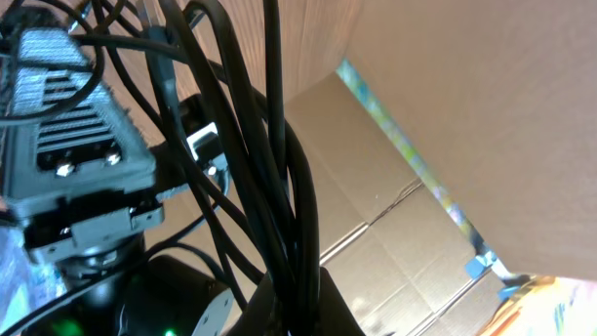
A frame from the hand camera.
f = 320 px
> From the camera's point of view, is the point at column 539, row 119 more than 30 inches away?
nope
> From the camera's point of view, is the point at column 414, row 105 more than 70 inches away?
nope
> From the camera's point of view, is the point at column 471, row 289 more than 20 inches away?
yep
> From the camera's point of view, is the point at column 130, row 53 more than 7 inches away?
yep
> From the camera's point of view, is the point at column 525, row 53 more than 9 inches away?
yep
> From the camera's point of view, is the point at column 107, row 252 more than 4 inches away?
yep
